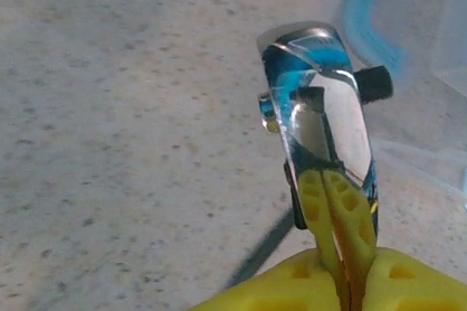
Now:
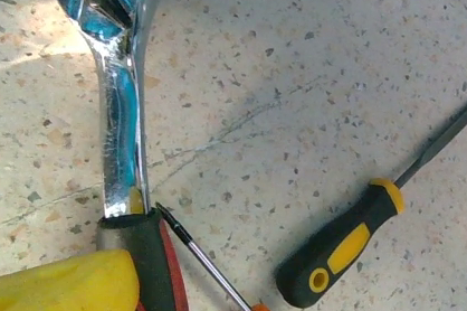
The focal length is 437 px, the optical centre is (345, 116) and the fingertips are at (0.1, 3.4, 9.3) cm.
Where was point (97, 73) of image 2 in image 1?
out of view
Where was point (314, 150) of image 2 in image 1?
out of view
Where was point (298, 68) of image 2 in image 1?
[82, 255]
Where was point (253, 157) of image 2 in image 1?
out of view
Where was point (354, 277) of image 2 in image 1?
out of view
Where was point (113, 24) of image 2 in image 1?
out of view
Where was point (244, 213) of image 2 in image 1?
out of view
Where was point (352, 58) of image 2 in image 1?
[141, 223]
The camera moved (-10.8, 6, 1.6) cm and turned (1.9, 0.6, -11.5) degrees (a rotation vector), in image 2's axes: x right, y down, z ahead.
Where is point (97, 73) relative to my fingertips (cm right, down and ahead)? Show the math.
Match in image 1: out of view, so can't triangulate
Estimated depth ≈ 11.7 cm
Right of the camera = (x − centre x) × depth / focal length = (97 − 345) × 11.7 / 437 = -6.6 cm
Down from the camera = (y − centre y) × depth / focal length = (73 − 116) × 11.7 / 437 = -1.2 cm
Offset = (right, down, depth) − fingertips = (-6.6, -1.2, 11.7) − (0.1, 3.4, 9.3) = (-6.7, -4.6, 2.4) cm
Between the fingers? no
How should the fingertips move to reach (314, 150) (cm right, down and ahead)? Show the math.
Match in image 1: out of view, so can't triangulate
Estimated depth ≈ 17.0 cm
Right of the camera = (x − centre x) × depth / focal length = (314 − 345) × 17.0 / 437 = -1.2 cm
Down from the camera = (y − centre y) × depth / focal length = (150 − 116) × 17.0 / 437 = 1.3 cm
Offset = (right, down, depth) − fingertips = (-1.2, 1.3, 17.0) − (0.1, 3.4, 9.3) = (-1.3, -2.1, 7.7) cm
Between the fingers? no
